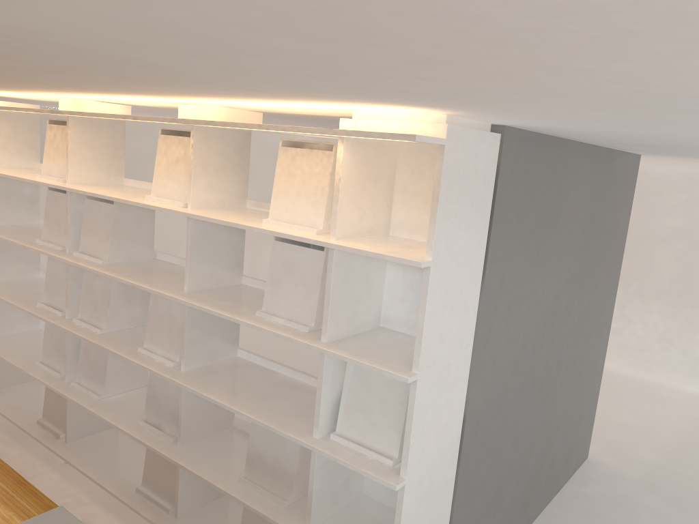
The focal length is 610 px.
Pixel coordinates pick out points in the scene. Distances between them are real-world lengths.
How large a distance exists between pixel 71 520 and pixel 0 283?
224 cm

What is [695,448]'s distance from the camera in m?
3.95

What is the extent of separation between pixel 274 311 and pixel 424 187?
2.22 ft

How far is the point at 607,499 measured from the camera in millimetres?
3233

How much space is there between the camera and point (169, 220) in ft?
19.5

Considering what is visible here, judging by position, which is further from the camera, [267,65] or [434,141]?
[434,141]

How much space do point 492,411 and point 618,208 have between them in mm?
1535

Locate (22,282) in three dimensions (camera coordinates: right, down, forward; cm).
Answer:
(-191, 12, 354)

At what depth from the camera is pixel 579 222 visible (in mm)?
2674

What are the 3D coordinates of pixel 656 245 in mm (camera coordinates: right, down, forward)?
(2579, -135, 5089)

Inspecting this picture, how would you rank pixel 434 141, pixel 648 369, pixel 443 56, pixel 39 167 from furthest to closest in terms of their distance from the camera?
1. pixel 648 369
2. pixel 39 167
3. pixel 434 141
4. pixel 443 56

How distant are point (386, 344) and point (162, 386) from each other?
3.84ft

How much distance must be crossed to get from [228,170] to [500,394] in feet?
4.50

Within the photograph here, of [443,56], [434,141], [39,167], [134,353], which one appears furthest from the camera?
[39,167]

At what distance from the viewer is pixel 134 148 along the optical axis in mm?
5507

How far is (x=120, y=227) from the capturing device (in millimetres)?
2767

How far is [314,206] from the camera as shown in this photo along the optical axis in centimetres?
198

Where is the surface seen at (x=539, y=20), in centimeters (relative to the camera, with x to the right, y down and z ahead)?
(15, -20, 49)

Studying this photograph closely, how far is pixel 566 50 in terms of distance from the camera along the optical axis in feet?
2.00

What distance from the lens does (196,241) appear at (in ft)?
7.76

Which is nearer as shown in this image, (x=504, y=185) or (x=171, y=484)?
(x=504, y=185)

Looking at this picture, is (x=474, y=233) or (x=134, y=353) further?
(x=134, y=353)

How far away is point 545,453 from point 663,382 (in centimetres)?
284
